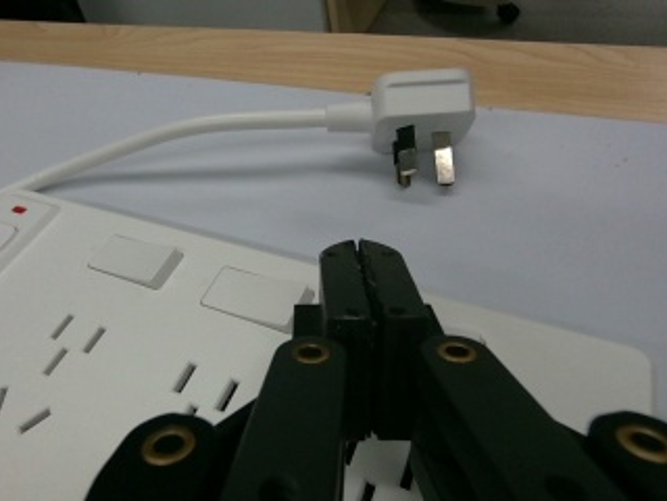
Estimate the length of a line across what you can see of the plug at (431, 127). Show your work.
Physical size ≈ 3.6 cm
Edges: (372, 130), (469, 126)
Size in the image = √((469 - 372)² + (130 - 126)²) = 97 px
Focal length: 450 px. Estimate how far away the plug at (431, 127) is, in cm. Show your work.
Depth = focal length × physical size / size in the image = 450 × 3.6 / 97 = 16.7 cm
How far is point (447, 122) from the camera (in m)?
0.162
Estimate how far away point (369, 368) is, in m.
0.078
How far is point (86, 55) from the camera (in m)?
0.355
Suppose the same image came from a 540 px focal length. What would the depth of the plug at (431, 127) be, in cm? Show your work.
Depth = focal length × physical size / size in the image = 540 × 3.6 / 97 = 20.0 cm
